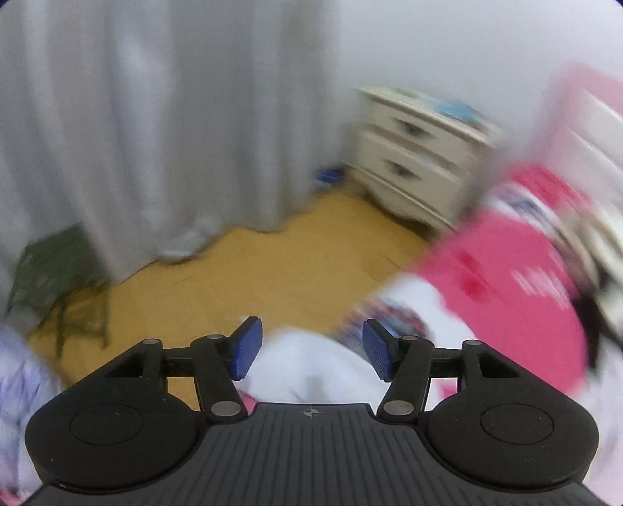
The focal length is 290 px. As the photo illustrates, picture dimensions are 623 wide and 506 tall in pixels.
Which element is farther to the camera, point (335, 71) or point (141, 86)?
point (335, 71)

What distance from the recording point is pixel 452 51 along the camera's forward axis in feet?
3.238

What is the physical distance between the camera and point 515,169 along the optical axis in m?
0.836

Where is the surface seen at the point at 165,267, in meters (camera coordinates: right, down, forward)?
(-0.509, 0.038, 0.912)

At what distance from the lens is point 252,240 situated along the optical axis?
1.048 m

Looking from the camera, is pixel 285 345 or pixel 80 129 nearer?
pixel 285 345

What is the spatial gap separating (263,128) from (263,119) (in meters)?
0.032

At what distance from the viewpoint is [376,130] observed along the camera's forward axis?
1100 mm

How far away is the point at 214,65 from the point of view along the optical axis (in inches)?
27.43

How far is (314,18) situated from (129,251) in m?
1.016

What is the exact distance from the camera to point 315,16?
0.762 metres

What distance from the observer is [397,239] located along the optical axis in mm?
1137

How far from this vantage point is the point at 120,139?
2.156 ft

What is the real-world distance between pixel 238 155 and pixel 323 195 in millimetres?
465

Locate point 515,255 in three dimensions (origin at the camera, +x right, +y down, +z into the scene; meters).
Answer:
(0.343, -0.002, 0.416)

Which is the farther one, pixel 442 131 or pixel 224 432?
pixel 442 131

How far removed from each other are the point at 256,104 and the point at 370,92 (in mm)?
471

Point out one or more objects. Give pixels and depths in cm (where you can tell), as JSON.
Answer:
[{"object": "wooden floor", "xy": [273, 273], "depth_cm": 95.4}, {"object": "grey curtain", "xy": [156, 117], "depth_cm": 66.8}, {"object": "cream nightstand", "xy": [417, 156], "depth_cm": 101.1}, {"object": "green stool", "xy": [51, 280]}]
